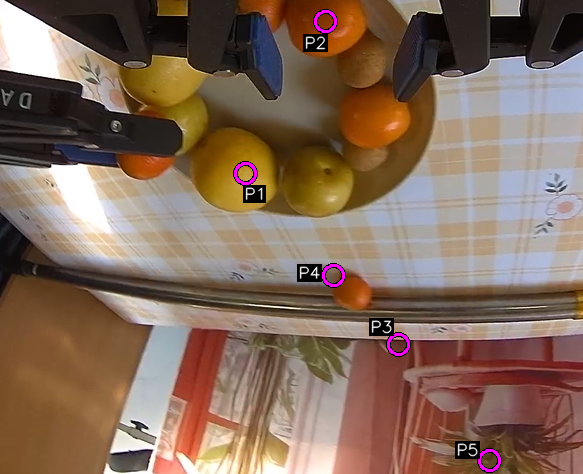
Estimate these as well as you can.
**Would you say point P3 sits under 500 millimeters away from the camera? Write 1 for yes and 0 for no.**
0

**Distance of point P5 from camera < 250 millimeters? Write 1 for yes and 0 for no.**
0

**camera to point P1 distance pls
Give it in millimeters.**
246

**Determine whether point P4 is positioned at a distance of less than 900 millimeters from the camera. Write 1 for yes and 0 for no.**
1

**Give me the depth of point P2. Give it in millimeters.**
161

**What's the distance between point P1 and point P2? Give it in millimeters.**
110

